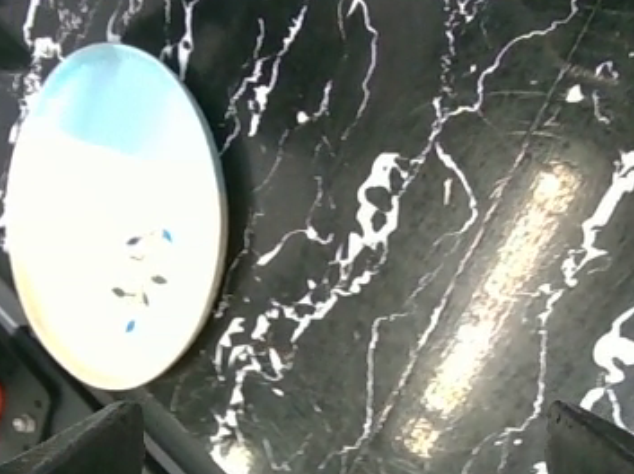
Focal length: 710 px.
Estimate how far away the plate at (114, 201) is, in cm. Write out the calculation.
Actual size ≈ 20.6 cm
Opposite edges: (114, 43), (114, 388)
Apparent size = 388 − 43 = 345 px
Distance from the camera = focal length × actual size / apparent size = 710 × 20.6 / 345 = 42.4 cm
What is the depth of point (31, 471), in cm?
10.4
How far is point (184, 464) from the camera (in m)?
0.428
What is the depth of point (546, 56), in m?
0.278
